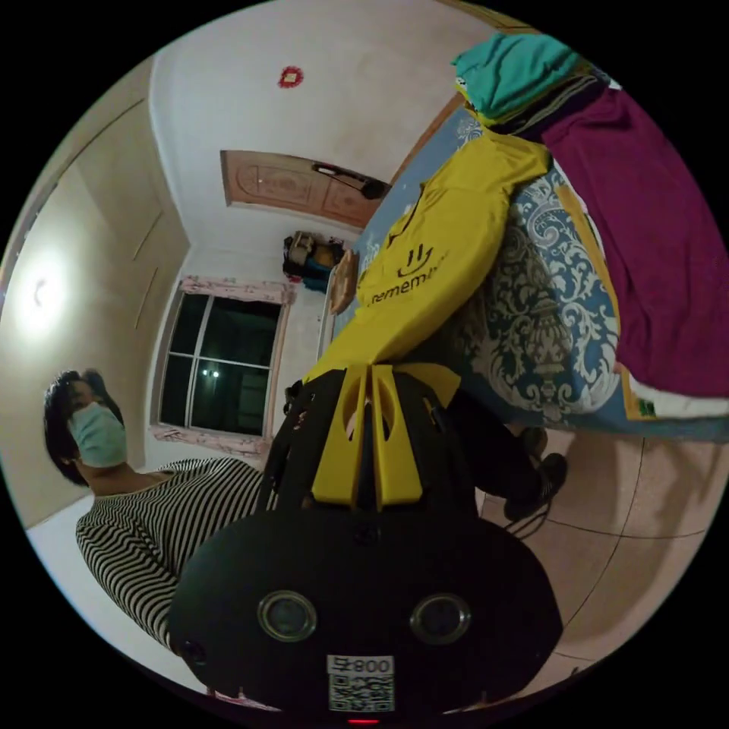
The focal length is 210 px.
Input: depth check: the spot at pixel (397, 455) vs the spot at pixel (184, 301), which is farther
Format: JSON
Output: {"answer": "spot at pixel (184, 301)"}
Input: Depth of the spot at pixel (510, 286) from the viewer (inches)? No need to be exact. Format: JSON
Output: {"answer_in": 12}
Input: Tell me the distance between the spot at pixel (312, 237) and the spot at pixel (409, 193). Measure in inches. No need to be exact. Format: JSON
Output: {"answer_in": 126}
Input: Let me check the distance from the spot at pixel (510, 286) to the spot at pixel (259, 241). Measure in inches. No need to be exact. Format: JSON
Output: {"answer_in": 177}
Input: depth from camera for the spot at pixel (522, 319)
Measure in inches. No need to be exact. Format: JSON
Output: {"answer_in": 11}
